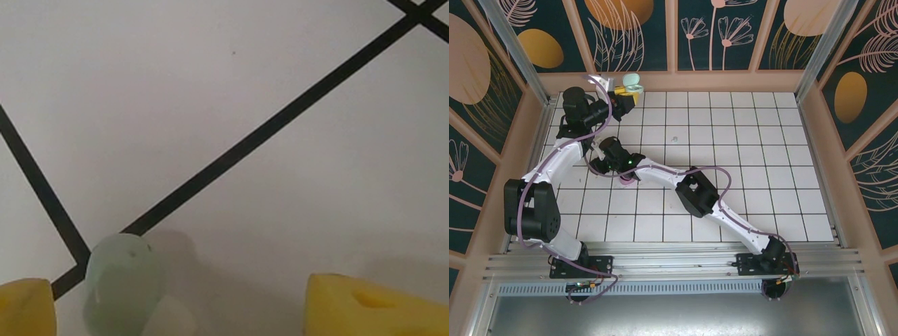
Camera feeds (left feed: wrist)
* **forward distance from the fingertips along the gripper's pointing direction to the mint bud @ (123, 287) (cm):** 1.5
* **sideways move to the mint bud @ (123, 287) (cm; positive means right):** -1.1
